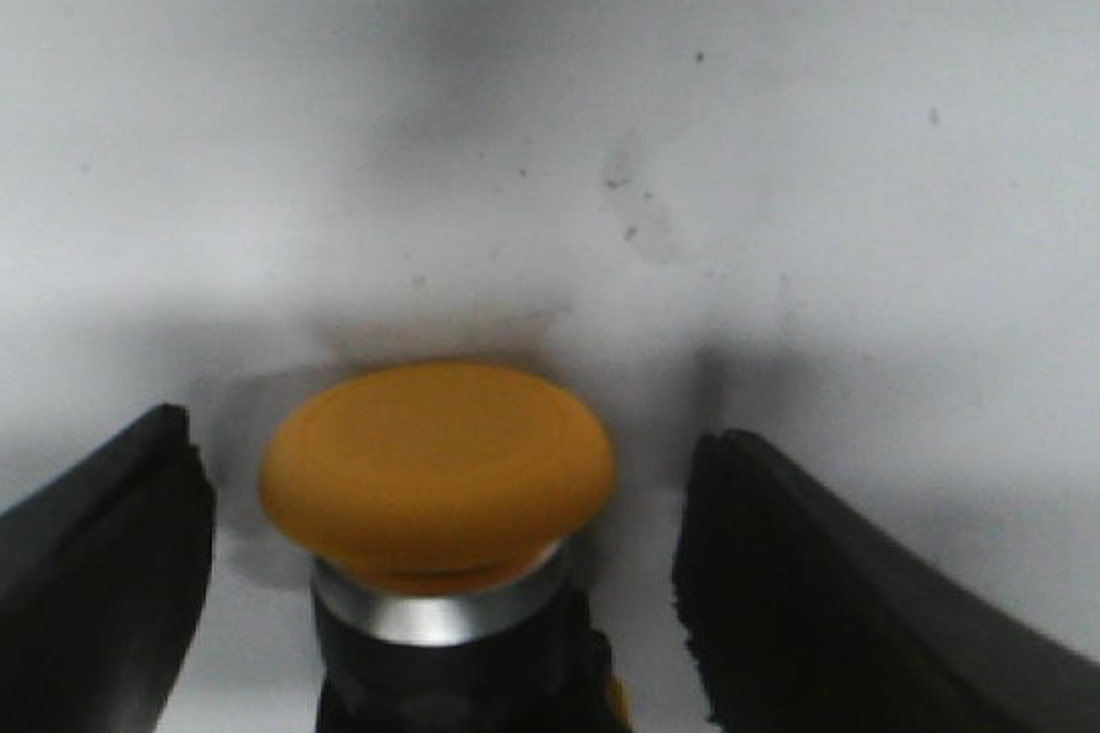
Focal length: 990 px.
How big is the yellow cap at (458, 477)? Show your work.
Actual size ~ 4.0 cm
Edges: (261, 477), (614, 477)
Apparent size = 614 - 261 = 353 px
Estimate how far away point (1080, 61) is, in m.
0.123
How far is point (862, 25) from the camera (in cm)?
12.1
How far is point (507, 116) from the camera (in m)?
0.121
